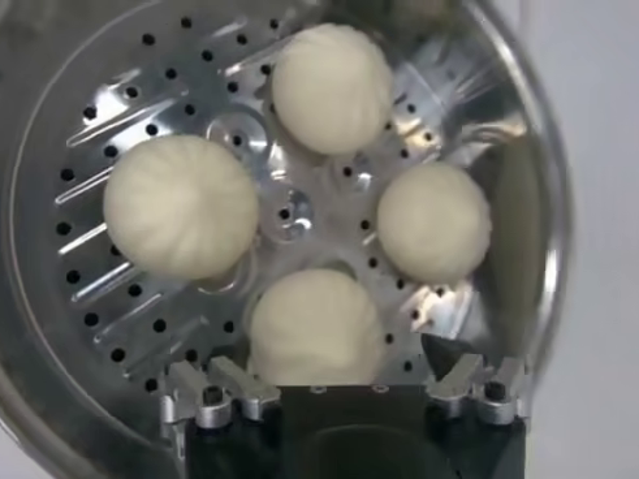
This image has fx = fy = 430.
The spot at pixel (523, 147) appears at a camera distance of 260 mm.
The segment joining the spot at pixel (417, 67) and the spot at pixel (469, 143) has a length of 62 mm.
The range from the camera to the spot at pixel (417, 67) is 289 mm.
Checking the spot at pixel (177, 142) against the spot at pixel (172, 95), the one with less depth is the spot at pixel (177, 142).
